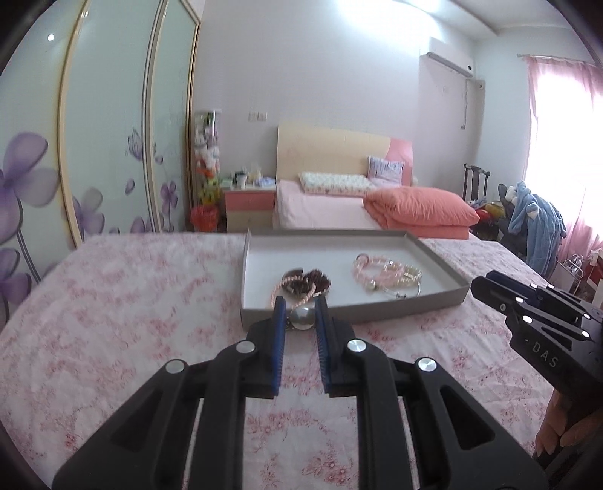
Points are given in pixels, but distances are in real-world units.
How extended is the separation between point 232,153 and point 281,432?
2276mm

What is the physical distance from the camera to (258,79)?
176.2 cm

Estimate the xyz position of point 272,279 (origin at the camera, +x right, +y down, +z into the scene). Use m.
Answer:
(-0.040, 0.048, 0.327)

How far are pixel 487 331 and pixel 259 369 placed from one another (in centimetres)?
33.2

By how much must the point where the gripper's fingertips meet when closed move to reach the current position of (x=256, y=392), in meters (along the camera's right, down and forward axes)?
(-0.014, 0.012, -0.068)

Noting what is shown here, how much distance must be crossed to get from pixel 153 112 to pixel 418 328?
1698 mm

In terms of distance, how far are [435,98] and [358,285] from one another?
113.95 inches

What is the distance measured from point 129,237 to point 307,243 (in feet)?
1.285

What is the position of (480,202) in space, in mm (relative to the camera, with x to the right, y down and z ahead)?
(1969, -481, 1945)

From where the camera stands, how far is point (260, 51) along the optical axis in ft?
5.299

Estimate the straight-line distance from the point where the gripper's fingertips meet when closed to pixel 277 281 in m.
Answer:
0.197

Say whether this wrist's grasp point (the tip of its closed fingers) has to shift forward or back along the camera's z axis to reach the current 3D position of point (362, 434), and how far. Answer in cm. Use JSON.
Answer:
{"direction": "back", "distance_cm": 8.7}

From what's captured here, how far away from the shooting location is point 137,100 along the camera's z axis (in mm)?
919

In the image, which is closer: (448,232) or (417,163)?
(448,232)

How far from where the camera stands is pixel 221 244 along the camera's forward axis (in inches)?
16.32

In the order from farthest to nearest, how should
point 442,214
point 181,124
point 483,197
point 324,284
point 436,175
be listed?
point 436,175, point 483,197, point 181,124, point 442,214, point 324,284

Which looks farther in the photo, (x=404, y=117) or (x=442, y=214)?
(x=404, y=117)

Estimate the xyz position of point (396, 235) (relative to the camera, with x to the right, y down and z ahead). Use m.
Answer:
(0.198, -0.022, 0.453)

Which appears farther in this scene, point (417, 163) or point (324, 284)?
point (417, 163)

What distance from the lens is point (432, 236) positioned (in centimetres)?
124.8

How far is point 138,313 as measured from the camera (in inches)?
9.17

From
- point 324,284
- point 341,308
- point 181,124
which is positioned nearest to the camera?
point 341,308

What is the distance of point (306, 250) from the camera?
41.0cm

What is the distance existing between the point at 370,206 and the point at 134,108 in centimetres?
170.8

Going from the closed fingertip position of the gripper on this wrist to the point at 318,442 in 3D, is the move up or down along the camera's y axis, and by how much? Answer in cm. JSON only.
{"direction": "down", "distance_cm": 11.9}

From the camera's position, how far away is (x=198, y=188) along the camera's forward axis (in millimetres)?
1973

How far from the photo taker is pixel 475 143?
2.253 m
